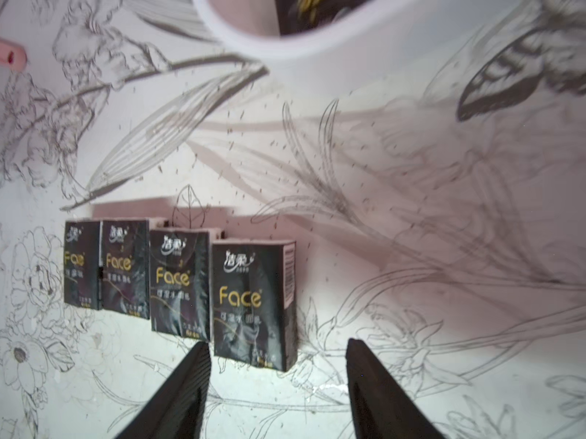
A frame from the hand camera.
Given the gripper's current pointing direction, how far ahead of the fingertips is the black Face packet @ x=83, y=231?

9.7 centimeters

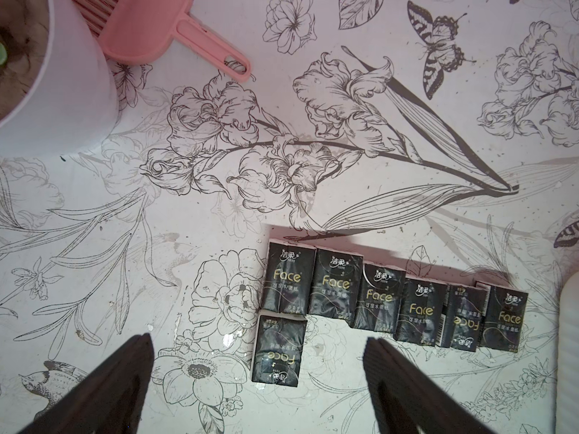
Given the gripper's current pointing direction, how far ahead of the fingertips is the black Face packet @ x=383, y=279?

12.7 centimeters

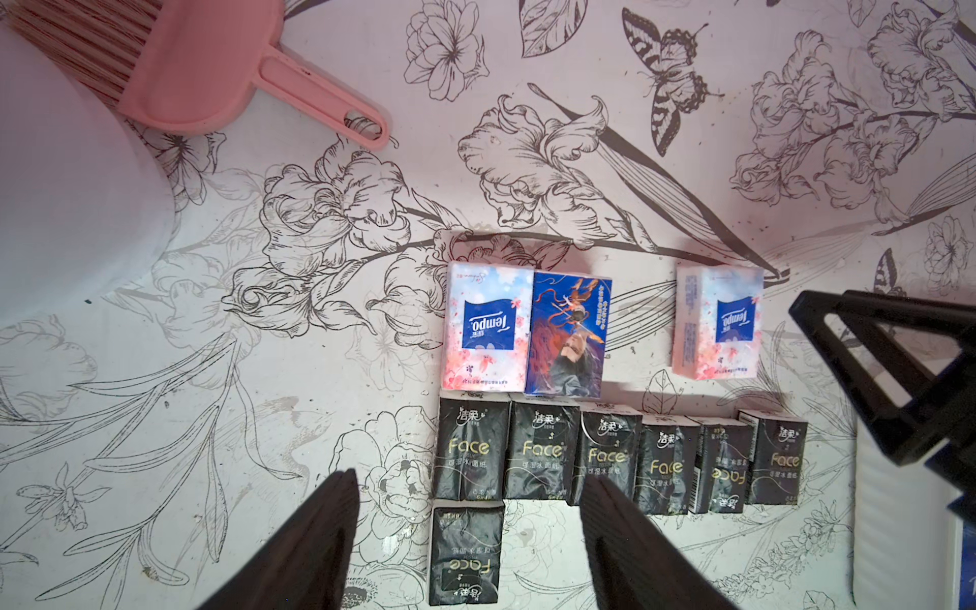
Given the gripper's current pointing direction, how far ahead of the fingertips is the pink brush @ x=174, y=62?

16.5 centimeters

